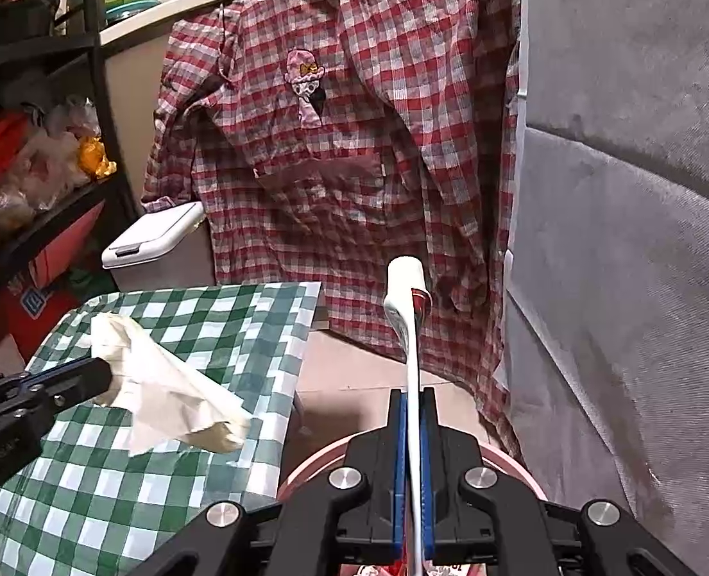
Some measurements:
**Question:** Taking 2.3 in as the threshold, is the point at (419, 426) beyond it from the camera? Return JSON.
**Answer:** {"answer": true}

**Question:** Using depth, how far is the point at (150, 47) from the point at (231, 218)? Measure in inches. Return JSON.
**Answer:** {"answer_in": 18.5}

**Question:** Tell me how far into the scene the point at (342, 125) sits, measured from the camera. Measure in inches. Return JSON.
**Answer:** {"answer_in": 25.2}

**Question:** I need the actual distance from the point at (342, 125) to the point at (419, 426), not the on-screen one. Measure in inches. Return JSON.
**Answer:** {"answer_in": 24.7}

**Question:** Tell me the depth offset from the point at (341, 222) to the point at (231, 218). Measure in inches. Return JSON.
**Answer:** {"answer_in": 5.3}

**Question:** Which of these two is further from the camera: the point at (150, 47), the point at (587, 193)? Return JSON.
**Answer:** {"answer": "point at (150, 47)"}

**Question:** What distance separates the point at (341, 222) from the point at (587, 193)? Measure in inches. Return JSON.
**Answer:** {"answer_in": 21.0}

